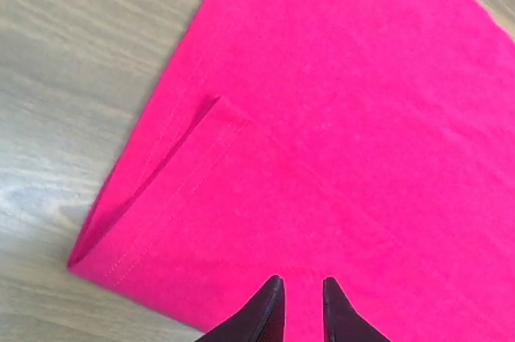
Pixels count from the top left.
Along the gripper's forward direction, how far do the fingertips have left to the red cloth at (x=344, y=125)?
0.181 m
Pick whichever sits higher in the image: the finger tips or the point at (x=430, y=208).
the point at (x=430, y=208)
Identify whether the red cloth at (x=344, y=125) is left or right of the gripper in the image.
right
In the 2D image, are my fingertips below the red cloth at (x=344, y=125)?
yes
